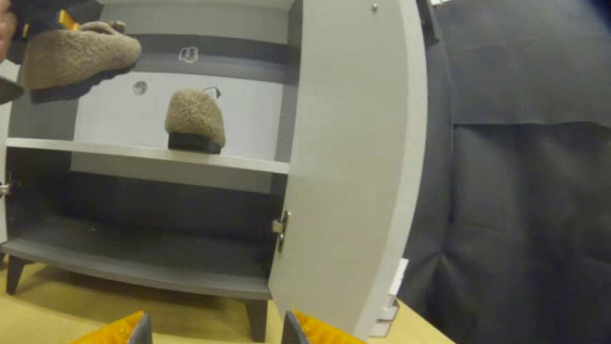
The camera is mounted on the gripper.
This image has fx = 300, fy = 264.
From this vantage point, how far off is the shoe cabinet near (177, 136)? 31.7 centimetres.
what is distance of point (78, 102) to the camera 53.3 centimetres.
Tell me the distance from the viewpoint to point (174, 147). 32.6 centimetres.
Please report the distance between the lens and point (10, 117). 29.3 centimetres.
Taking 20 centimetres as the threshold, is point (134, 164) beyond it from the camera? Yes.
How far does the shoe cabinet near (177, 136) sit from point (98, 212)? 40.8 centimetres.
